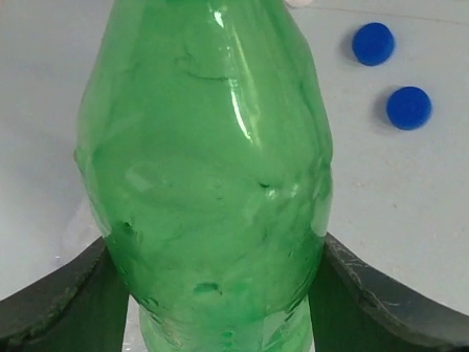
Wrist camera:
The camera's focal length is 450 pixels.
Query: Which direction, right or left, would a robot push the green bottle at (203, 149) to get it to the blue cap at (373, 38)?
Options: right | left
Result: right
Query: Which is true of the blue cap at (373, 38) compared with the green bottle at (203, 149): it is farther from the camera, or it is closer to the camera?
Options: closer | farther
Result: farther
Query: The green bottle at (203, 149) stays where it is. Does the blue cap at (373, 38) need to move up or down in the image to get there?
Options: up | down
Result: down
